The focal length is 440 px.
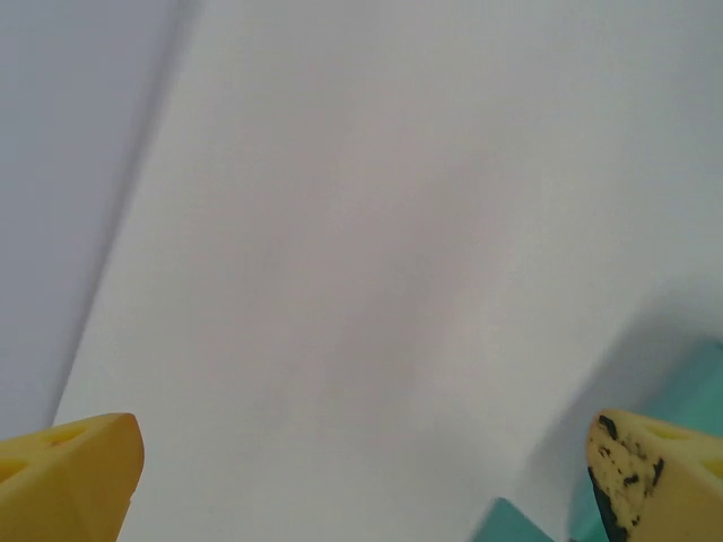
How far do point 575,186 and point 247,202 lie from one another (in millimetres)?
237

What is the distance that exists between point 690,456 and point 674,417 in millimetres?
172

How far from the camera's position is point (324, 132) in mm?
317

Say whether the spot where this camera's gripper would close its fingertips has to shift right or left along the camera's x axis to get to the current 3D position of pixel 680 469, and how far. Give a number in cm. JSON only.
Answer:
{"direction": "right", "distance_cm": 4.8}

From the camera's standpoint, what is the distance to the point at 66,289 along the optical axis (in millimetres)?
429

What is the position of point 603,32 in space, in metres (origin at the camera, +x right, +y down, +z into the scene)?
(0.128, -0.124, 0.227)

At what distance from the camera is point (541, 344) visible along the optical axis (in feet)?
0.787

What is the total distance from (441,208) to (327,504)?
21.8 centimetres

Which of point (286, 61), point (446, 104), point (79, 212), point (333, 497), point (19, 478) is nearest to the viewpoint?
point (19, 478)

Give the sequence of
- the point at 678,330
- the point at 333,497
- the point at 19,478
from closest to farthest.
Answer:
1. the point at 19,478
2. the point at 678,330
3. the point at 333,497

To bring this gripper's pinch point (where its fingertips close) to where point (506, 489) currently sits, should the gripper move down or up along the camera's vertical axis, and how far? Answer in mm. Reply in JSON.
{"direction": "down", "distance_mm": 88}

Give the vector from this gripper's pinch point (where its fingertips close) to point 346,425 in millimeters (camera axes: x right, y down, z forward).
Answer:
(-10, 71, 209)

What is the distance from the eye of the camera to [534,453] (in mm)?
240

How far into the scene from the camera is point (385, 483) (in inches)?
11.25

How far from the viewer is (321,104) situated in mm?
319

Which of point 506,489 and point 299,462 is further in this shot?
point 299,462

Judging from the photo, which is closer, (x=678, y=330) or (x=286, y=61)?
(x=678, y=330)

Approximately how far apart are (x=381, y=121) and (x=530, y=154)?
10.0 cm

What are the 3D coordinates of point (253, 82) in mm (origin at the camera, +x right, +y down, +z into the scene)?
(-83, -151, 354)

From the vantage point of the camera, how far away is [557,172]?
0.238m

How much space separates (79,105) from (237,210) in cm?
15.3

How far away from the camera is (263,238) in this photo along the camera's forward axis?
1.131 ft

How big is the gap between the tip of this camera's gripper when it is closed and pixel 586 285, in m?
0.182

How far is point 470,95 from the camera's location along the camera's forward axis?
0.263m

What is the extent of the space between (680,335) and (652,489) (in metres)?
0.168

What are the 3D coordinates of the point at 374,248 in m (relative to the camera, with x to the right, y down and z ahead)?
(0.011, -0.015, 0.294)

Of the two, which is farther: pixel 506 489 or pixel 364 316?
pixel 364 316
